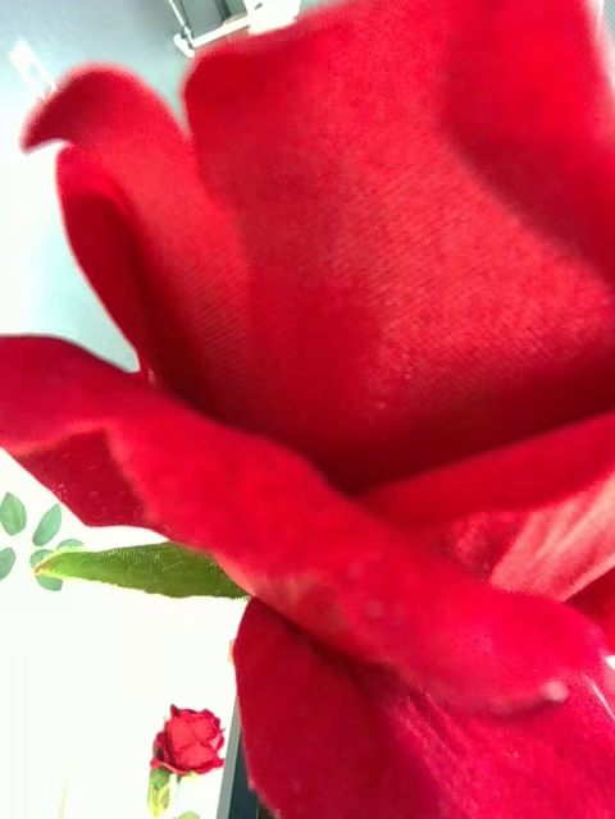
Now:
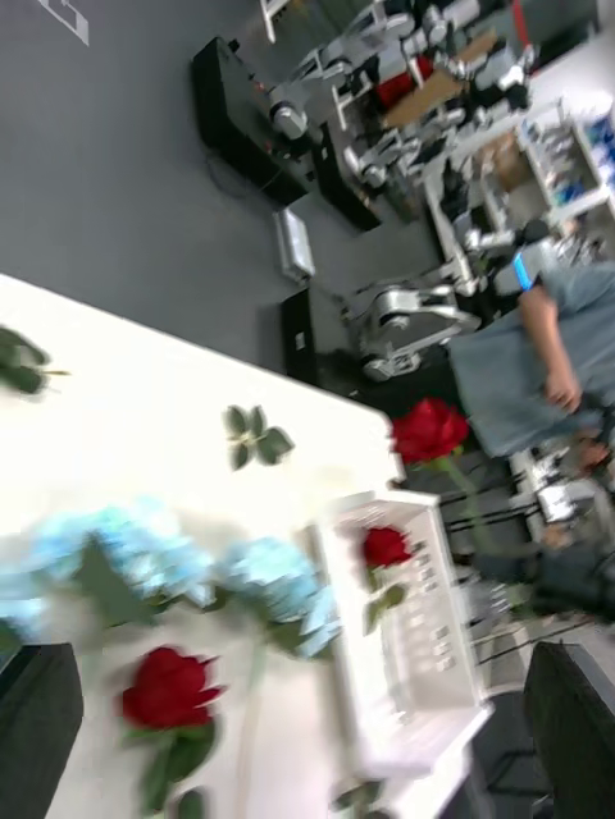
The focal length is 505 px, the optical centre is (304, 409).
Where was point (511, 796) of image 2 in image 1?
out of view
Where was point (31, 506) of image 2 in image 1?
out of view
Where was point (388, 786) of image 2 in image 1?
out of view
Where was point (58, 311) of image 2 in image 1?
out of view
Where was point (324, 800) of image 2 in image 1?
out of view
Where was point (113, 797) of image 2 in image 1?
out of view
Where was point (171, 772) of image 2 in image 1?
out of view
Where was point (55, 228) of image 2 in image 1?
out of view
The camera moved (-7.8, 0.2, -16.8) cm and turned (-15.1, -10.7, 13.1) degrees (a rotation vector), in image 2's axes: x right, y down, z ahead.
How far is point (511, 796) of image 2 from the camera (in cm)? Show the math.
Same point in image 1: out of view, so can't triangulate
Depth by eye ≈ 283.1 cm
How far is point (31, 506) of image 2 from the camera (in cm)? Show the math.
Same point in image 1: out of view, so can't triangulate
Depth by eye ≈ 43.8 cm
